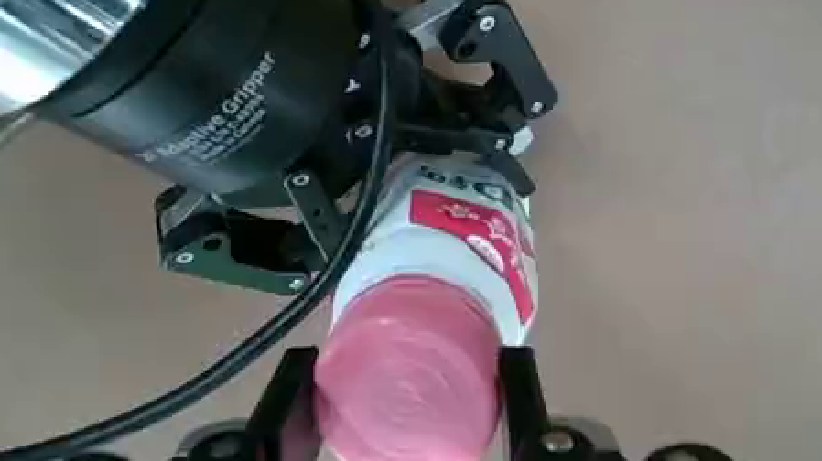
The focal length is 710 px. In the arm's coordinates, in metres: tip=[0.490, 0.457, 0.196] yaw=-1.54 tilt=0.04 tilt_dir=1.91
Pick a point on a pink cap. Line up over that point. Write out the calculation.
Pink cap: at (405, 379)
Spot straight below the gripper: (414, 375)
Offset right in the image ≈ -0.001 m
Offset up in the image ≈ 0.007 m
Image right, in the arm's axes = (cos(yaw), sin(yaw)) = (cos(-1.54), sin(-1.54)) = (0.031, -1.000)
Image up, in the arm's axes = (-sin(yaw), cos(yaw)) = (1.000, 0.031)
Move = offset right × image right + offset up × image up = -0.001 × (0.031, -1.000) + 0.007 × (1.000, 0.031) = (0.007, 0.001) m
New position = tip + move = (0.490, 0.457) + (0.007, 0.001) = (0.497, 0.458) m
Length of the move = √(0.007² + 0.001²) = 0.007 m
Already lined up (within 0.02 m)? 0.007 < 0.02, so yes
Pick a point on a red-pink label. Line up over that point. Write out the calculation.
Red-pink label: at (471, 227)
Spot straight below the gripper: (414, 375)
Offset right in the image ≈ 0.012 m
Offset up in the image ≈ 0.023 m
Image right, in the arm's axes = (cos(yaw), sin(yaw)) = (cos(-1.54), sin(-1.54)) = (0.031, -1.000)
Image up, in the arm's axes = (-sin(yaw), cos(yaw)) = (1.000, 0.031)
Move = offset right × image right + offset up × image up = 0.012 × (0.031, -1.000) + 0.023 × (1.000, 0.031) = (0.023, -0.011) m
New position = tip + move = (0.490, 0.457) + (0.023, -0.011) = (0.513, 0.446) m
Length of the move = √(0.023² + (-0.011)²) = 0.025 m
Already lined up (within 0.02 m)? 0.025 ≥ 0.02, so no
